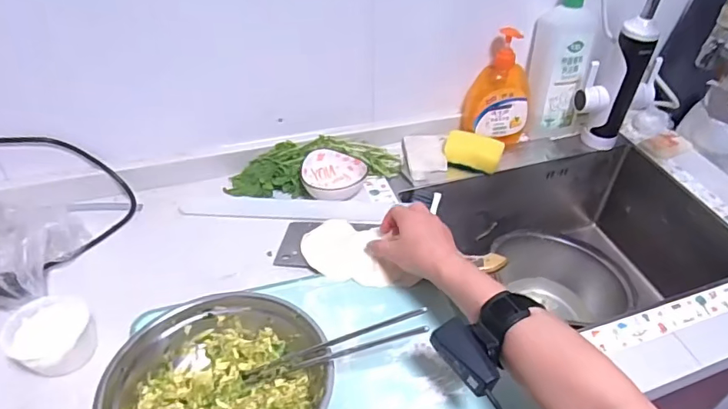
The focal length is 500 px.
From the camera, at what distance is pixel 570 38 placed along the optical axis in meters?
0.752

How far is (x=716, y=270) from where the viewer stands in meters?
0.716

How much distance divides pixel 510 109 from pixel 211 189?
1.548 ft

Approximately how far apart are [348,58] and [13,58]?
1.319 ft

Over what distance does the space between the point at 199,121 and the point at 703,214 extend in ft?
2.481

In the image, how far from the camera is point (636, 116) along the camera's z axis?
871mm

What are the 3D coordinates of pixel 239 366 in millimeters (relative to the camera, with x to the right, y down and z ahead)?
(-126, 168, 520)

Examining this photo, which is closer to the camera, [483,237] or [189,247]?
[189,247]

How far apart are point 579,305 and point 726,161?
0.342 metres

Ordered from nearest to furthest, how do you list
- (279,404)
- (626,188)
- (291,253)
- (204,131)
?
(279,404) → (291,253) → (204,131) → (626,188)

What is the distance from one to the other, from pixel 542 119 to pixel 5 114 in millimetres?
740

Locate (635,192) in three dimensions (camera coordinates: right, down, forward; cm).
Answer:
(47.7, -2.1, 83.6)

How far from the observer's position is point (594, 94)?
0.768 meters

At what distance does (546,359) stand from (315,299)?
0.953ft

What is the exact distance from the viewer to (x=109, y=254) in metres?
0.668

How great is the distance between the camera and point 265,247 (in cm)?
67.3

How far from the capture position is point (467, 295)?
0.471 metres

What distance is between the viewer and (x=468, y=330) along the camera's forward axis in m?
0.442

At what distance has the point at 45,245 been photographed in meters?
0.622

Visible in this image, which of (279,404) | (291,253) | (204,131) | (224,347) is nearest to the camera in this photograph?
(279,404)

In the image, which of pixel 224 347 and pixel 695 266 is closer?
pixel 224 347

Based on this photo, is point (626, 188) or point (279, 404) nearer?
point (279, 404)

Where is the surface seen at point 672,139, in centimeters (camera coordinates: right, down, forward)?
(54.2, -11.5, 83.7)
